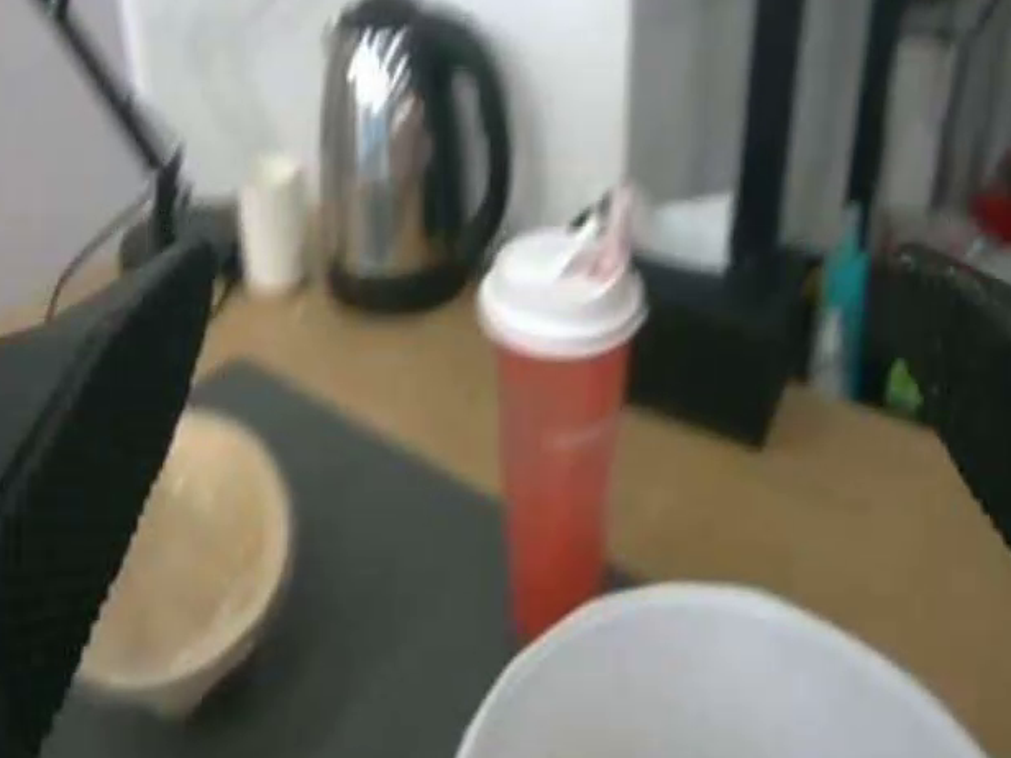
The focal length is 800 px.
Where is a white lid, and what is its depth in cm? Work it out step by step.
Position in the image: (545, 309)
Edge pixels: (494, 264), (625, 339)
Apparent size = √((625 − 494)² + (339 − 264)²) = 151 px
Real size ≈ 7.9 cm
Distance = focal length × real size / apparent size = 800 × 7.9 / 151 = 41.9 cm
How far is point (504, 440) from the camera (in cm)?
46.7
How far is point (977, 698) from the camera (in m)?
0.470
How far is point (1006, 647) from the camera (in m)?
0.499
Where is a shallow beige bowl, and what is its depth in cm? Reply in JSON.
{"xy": [201, 579], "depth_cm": 52.0}
